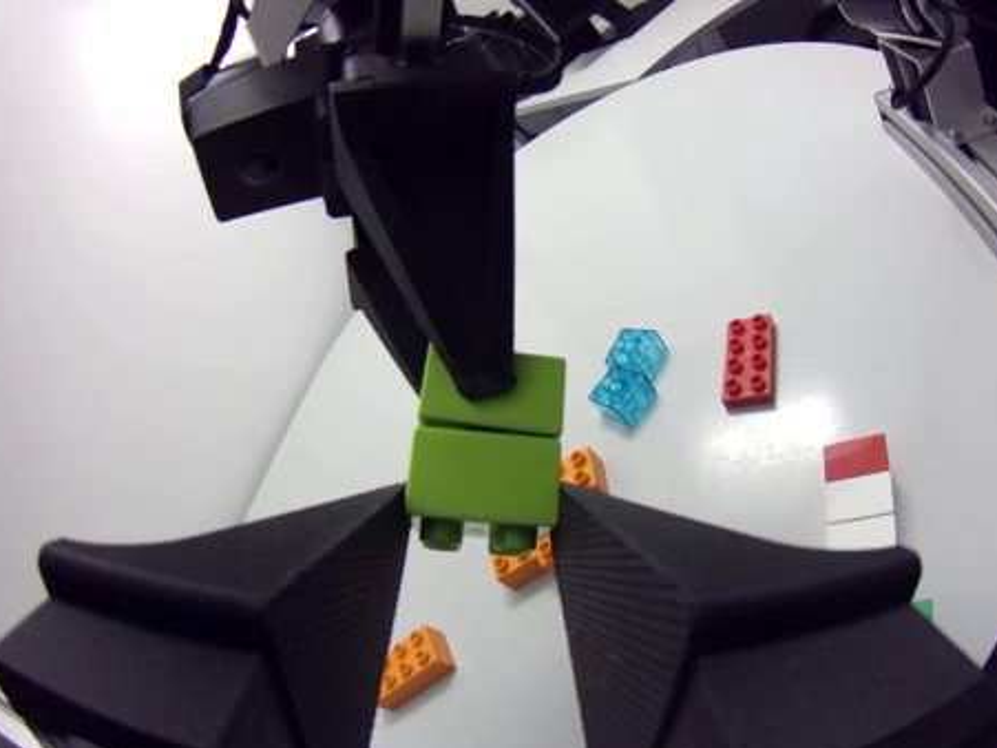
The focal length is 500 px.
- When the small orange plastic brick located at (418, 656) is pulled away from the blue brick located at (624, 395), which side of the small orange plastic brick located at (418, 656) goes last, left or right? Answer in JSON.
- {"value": "right"}
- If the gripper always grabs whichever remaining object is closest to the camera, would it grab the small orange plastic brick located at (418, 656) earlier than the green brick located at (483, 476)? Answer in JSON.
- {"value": "no"}
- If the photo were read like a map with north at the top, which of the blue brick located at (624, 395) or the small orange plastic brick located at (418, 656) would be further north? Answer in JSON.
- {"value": "the blue brick"}
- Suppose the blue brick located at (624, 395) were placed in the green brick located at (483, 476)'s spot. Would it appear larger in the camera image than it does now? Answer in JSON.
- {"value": "yes"}
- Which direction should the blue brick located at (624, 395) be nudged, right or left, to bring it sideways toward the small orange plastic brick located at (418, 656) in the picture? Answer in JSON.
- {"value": "left"}
